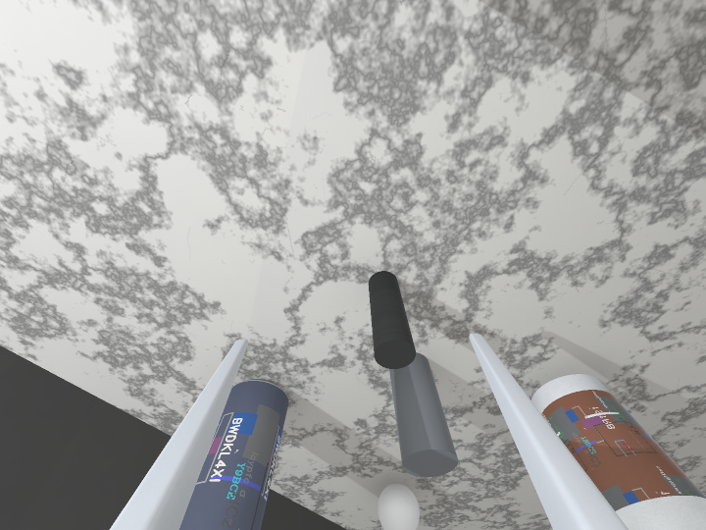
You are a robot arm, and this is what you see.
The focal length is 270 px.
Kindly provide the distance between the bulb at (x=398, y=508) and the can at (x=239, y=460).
It's about 21.9 centimetres.

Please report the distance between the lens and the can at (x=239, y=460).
17.8 centimetres.

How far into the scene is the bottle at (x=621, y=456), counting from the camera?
Depth: 17.9 centimetres.

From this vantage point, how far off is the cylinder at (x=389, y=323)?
It's 13.6 centimetres away.

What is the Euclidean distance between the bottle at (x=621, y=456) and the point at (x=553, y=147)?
It comes to 20.6 centimetres.

